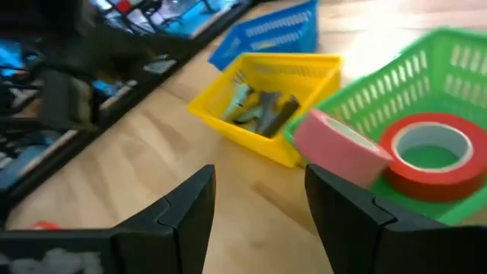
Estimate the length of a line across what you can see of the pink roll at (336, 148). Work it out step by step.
Physical span ≈ 5.9 cm
Opposite edges: (298, 127), (380, 172)
Span in the image = √((380 - 298)² + (172 - 127)²) = 94 px
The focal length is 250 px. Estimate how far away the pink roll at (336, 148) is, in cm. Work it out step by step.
Distance = focal length · physical span / span in the image = 250 · 5.9 / 94 = 15.7 cm
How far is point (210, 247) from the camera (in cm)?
22.1
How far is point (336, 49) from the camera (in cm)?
34.4
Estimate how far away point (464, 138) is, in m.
0.160
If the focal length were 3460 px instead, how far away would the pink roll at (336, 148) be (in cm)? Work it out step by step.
Distance = focal length · physical span / span in the image = 3460 · 5.9 / 94 = 217.2 cm
